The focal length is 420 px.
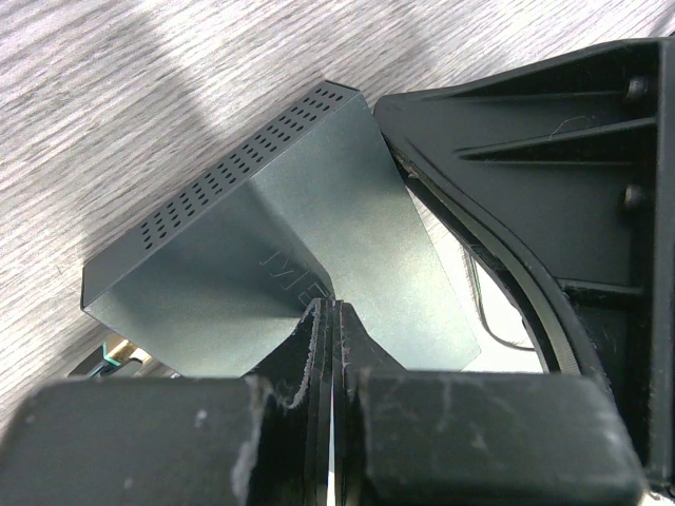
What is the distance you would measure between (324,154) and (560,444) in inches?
4.14

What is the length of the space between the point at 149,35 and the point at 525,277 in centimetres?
11.6

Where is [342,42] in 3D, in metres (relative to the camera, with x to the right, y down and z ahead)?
(0.001, -0.070, 0.135)

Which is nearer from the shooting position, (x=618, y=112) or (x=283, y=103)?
(x=618, y=112)

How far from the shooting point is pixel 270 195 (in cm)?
12.2

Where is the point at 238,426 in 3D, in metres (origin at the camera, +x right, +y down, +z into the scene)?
(-0.008, 0.013, 0.031)

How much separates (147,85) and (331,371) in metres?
0.094

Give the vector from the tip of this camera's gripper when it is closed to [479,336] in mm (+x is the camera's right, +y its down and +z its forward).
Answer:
(92, 33, 111)

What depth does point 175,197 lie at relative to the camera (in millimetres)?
130

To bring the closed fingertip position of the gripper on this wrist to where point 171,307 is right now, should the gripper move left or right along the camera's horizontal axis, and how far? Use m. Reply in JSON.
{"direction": "left", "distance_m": 0.046}

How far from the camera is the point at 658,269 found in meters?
0.082

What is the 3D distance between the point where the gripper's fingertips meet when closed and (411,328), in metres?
0.050

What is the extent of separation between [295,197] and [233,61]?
0.146 ft

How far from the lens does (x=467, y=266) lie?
0.725ft

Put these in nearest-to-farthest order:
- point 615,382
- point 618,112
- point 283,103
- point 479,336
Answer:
point 615,382, point 618,112, point 283,103, point 479,336

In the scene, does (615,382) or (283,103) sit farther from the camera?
(283,103)

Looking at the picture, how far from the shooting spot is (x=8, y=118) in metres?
0.105

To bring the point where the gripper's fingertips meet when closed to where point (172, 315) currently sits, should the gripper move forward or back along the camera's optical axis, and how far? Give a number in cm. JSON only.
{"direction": "back", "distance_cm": 2.5}

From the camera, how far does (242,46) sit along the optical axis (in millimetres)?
122

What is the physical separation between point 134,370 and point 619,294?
0.471 feet

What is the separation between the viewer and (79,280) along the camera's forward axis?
0.431 ft

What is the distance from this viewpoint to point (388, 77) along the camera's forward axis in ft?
0.488

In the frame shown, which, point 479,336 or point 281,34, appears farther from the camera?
point 479,336

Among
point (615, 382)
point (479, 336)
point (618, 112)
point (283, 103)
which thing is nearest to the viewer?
point (615, 382)

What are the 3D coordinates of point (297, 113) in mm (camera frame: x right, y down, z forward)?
(-13, -44, 129)

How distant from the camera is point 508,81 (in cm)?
11.8

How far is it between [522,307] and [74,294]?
140 mm
